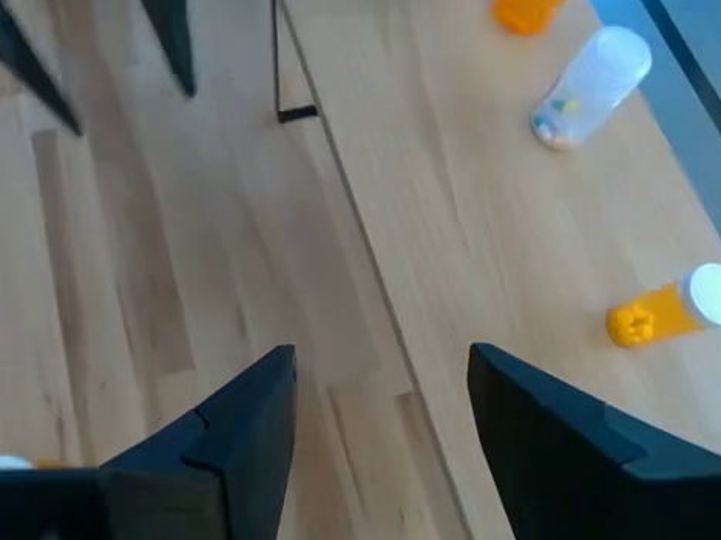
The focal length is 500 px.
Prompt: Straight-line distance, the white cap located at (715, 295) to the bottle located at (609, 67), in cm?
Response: 11.8 cm

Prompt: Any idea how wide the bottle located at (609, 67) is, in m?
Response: 0.032 m

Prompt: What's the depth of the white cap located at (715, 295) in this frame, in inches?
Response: 7.9 in

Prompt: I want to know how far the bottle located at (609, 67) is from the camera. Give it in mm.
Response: 240 mm

